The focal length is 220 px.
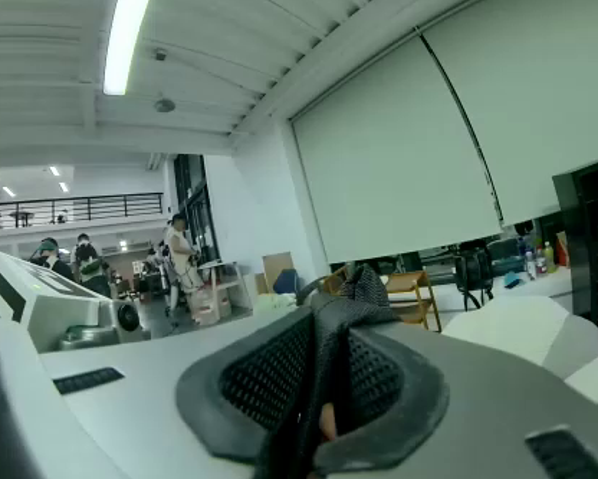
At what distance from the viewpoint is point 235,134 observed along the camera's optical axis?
2.775m

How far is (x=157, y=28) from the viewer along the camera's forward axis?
100.3 centimetres

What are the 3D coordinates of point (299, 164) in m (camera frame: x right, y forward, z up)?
(0.000, 2.319, 0.825)

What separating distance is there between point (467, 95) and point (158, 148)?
3.165 metres

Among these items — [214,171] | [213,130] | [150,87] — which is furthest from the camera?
[214,171]

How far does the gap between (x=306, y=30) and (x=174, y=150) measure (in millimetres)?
2060

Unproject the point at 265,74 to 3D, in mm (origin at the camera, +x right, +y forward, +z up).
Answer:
(-384, 1833, 1663)

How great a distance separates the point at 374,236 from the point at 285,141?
1.401 meters

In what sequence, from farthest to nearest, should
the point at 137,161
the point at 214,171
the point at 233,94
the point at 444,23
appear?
1. the point at 137,161
2. the point at 214,171
3. the point at 233,94
4. the point at 444,23

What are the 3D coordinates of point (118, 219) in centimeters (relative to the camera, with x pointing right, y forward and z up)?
(-525.9, 547.5, 38.4)

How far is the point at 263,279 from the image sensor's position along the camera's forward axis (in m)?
2.953

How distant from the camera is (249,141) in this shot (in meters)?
2.668

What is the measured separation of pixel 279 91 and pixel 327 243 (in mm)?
1705

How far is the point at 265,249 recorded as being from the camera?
2803 mm

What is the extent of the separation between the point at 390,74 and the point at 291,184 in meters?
1.438

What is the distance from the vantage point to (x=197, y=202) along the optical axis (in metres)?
5.000

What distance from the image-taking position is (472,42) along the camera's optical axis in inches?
34.82

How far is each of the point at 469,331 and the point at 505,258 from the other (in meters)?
1.139

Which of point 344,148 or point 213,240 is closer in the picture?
point 344,148

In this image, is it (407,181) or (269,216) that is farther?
(269,216)

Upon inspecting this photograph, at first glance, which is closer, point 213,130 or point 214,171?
point 213,130

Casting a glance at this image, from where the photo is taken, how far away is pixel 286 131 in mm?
2291

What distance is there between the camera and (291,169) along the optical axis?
2.244 metres
